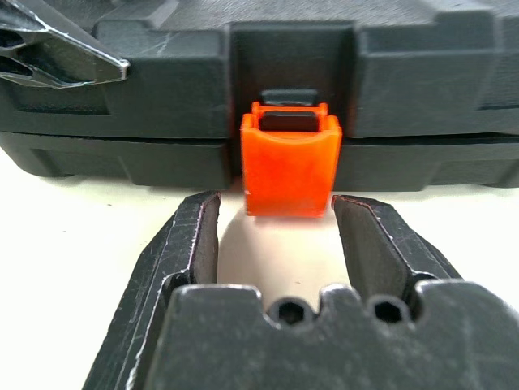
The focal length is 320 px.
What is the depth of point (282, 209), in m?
0.110
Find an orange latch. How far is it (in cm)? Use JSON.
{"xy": [288, 166], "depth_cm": 9.5}
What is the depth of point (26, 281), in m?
0.103
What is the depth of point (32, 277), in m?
0.104
